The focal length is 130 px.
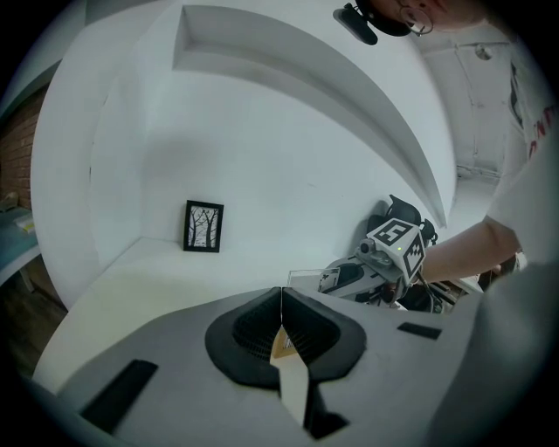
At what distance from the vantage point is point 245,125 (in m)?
0.347

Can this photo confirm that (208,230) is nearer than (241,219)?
Yes

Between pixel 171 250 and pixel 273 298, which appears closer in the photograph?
pixel 273 298

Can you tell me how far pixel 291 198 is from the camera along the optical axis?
0.471m

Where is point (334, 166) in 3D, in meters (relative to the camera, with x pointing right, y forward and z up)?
(0.221, 0.497, 0.232)

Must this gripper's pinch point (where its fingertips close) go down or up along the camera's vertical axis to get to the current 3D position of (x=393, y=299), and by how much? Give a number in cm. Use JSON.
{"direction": "down", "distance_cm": 6.8}

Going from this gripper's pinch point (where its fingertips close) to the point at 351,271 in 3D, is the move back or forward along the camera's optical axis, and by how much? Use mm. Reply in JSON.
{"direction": "forward", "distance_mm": 88}

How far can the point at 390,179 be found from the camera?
0.666 m

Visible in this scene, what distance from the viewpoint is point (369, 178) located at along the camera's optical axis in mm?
588

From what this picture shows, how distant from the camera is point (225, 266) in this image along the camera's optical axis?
1.459 ft

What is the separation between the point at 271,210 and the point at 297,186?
0.130m

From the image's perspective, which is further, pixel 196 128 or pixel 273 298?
pixel 196 128

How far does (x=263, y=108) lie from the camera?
0.345m

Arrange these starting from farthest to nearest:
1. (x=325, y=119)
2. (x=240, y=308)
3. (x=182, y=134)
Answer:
(x=325, y=119), (x=182, y=134), (x=240, y=308)

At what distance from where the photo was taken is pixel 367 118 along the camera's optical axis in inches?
19.05

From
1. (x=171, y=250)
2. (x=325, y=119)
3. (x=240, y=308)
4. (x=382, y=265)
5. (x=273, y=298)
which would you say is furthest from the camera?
(x=325, y=119)

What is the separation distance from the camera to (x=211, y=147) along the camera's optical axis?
0.334 metres

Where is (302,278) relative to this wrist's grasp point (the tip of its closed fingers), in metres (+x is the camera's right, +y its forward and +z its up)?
(0.022, 0.059, -0.023)

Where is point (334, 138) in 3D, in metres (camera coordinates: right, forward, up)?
(0.217, 0.460, 0.342)

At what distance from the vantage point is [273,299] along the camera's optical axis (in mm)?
90

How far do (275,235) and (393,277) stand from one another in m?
0.389

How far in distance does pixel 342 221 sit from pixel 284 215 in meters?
0.305

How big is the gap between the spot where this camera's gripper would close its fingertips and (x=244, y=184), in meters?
0.361

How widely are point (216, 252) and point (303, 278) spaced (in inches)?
13.69

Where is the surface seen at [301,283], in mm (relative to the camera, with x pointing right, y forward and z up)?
(29, 169, -83)

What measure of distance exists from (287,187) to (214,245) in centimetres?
31.4

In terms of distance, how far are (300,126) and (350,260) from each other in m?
0.454
